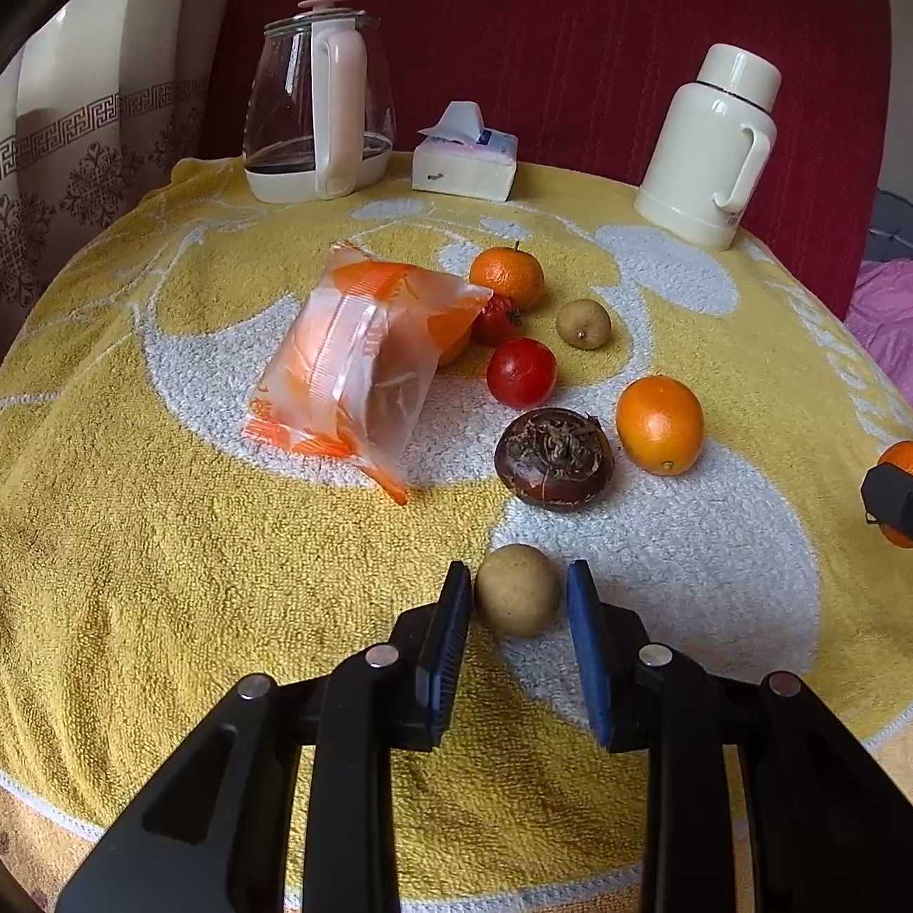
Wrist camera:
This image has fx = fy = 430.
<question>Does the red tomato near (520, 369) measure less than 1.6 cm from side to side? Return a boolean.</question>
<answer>false</answer>
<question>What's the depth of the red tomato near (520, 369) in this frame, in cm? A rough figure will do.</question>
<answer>17 cm or so.</answer>
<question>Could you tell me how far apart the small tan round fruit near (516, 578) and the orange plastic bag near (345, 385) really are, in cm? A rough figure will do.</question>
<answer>My estimate is 8 cm.</answer>
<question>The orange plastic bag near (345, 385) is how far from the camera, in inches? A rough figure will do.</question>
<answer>That's 5 in.</answer>
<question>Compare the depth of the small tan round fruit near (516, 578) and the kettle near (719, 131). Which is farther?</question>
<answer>The kettle sits farther back.</answer>
